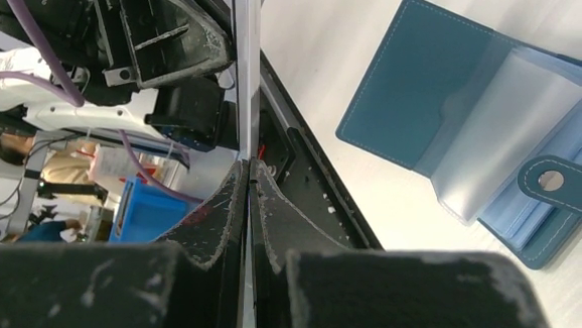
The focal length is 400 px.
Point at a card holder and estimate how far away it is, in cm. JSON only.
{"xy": [442, 76], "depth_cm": 24.6}
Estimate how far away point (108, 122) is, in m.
0.503
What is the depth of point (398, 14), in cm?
23.7
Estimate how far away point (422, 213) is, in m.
0.276
